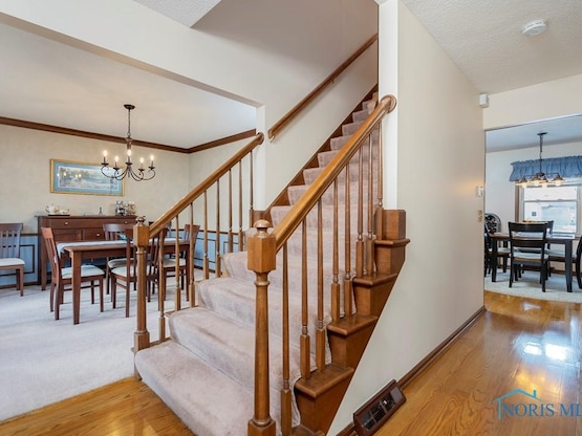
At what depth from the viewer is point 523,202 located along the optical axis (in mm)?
6554

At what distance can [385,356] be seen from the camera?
1.80 m

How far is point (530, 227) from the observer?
14.9ft

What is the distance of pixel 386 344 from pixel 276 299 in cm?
68

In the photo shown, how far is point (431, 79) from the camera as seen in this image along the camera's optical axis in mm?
2264

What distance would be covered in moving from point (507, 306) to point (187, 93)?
452 centimetres

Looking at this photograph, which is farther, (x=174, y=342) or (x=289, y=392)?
(x=174, y=342)

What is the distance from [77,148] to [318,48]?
4.34 metres

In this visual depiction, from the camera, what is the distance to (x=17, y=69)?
2804 mm

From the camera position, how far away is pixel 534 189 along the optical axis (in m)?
6.45

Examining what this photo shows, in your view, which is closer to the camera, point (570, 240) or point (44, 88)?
point (44, 88)

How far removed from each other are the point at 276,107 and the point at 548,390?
2.80m

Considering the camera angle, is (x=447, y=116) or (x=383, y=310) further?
(x=447, y=116)

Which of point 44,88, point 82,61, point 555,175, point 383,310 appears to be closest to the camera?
point 383,310

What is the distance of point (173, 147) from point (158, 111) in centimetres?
217

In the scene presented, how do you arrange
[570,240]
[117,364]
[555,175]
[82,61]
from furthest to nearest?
1. [555,175]
2. [570,240]
3. [82,61]
4. [117,364]

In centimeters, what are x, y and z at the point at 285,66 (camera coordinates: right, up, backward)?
(-6, 140, -280)

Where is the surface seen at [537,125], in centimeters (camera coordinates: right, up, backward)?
(369, 140, -482)

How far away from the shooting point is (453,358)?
2.39 metres

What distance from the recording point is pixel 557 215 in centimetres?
623

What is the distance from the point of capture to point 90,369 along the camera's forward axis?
81.1 inches

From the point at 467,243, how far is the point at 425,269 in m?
1.08

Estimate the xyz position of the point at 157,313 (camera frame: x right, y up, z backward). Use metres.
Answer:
(-1.42, -1.01, -3.16)
